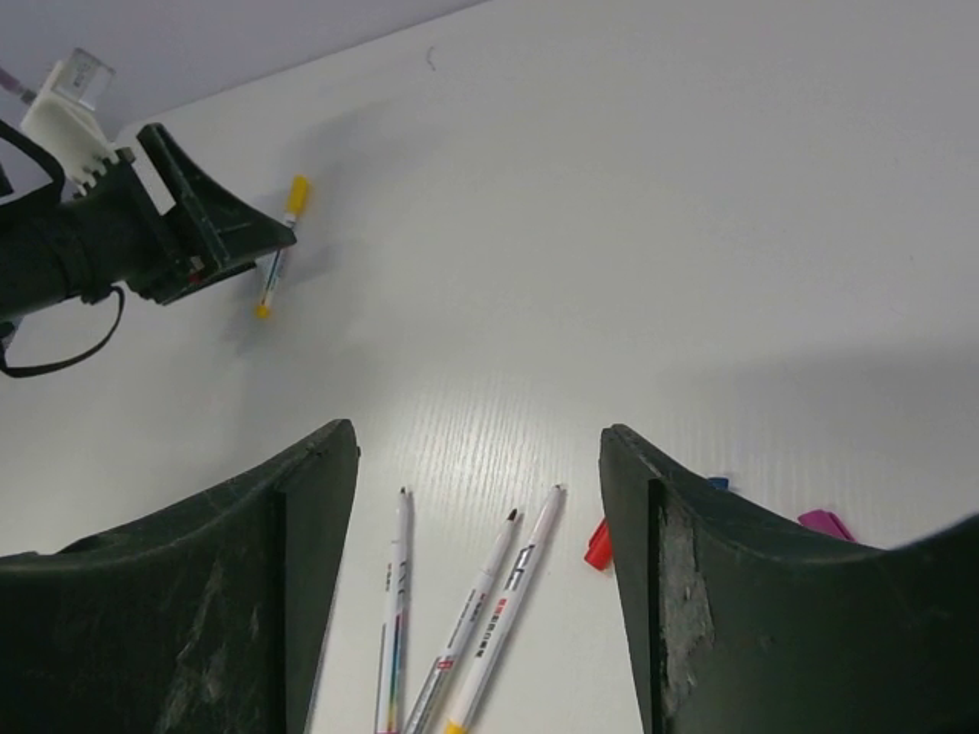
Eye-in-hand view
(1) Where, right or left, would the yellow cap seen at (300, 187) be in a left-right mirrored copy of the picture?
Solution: right
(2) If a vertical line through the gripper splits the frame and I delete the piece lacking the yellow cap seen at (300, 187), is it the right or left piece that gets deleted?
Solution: right
